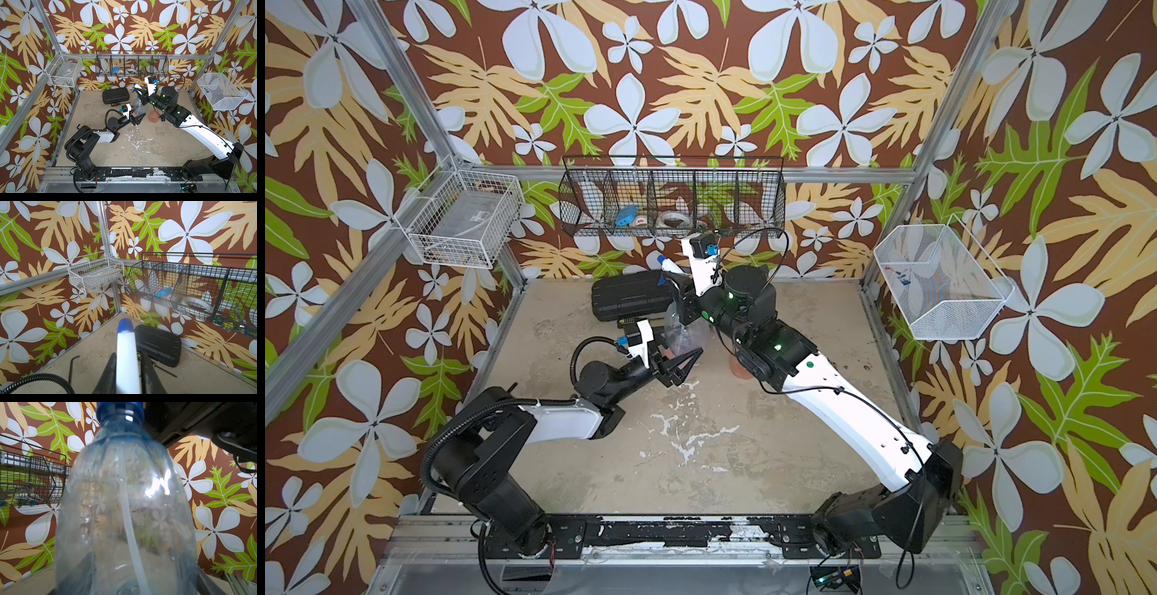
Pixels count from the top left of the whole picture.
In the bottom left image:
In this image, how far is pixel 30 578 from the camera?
421mm

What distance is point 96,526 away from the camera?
0.064 m

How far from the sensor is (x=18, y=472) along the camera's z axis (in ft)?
1.254

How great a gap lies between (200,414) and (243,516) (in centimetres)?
64.0

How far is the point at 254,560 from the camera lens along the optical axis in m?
0.451

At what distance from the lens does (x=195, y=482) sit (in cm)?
55.2

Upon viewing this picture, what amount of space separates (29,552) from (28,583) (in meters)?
0.101

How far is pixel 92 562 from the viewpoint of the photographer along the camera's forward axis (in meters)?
0.064

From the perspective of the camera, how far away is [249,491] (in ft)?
1.459

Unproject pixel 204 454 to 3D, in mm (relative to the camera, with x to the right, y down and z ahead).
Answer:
(391, -212, 522)

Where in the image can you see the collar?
(120, 408)

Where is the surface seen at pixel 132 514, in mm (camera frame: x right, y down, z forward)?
(3, 9, 63)

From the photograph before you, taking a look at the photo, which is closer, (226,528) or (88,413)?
(226,528)

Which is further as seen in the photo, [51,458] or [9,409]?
[51,458]

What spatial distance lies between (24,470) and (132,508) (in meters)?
0.488

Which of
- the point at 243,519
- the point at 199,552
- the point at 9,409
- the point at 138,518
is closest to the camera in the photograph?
the point at 138,518

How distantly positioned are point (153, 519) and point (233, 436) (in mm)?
116

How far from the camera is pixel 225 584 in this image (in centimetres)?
44.4
